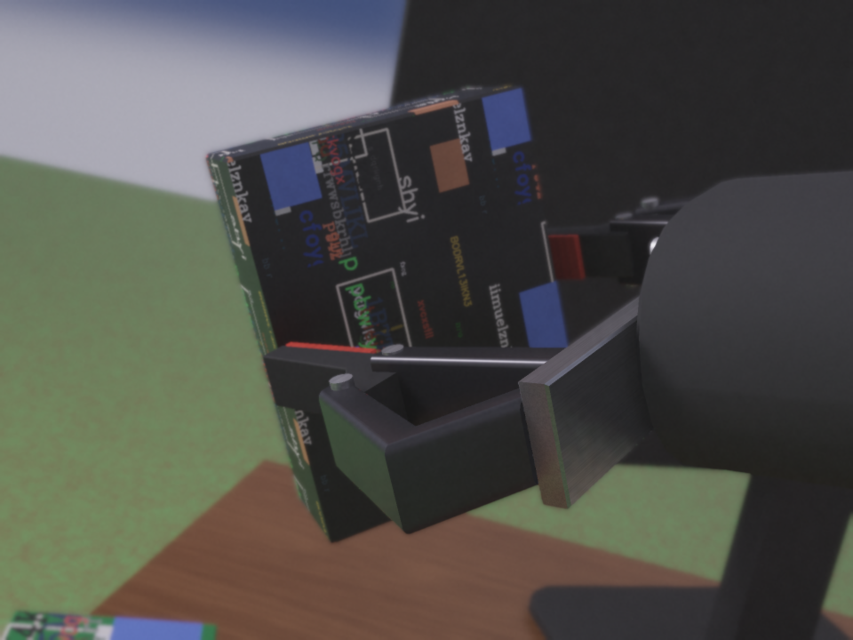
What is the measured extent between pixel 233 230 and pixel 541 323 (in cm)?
8.3

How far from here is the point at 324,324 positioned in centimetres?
23.2

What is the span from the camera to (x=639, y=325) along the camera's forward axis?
173 mm

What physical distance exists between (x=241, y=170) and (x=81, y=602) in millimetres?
1545

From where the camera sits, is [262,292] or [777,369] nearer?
[777,369]

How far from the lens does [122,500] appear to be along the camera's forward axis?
1.938 metres

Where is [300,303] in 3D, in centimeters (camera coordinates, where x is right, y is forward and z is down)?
(-3.0, 22.9, -0.4)

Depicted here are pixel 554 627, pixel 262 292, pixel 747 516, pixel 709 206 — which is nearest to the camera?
pixel 709 206

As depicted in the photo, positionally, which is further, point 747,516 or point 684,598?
point 684,598

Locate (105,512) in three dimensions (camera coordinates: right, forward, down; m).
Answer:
(-0.624, 1.879, 0.374)

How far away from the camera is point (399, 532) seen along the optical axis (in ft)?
2.323

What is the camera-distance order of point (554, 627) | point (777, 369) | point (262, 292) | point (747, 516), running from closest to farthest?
point (777, 369)
point (262, 292)
point (747, 516)
point (554, 627)

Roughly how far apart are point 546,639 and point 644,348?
47.0 cm

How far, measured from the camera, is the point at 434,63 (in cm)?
44.0

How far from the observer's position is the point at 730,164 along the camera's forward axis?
1.626ft

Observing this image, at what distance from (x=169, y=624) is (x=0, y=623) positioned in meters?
1.240

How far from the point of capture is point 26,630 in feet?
1.342

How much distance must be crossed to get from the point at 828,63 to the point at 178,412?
213.0 cm

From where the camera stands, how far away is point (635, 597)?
65.5cm

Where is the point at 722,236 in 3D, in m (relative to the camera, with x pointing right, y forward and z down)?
(0.052, 0.170, -0.015)

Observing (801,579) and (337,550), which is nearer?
(801,579)

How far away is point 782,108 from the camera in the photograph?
494mm

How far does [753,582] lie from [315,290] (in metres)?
0.412
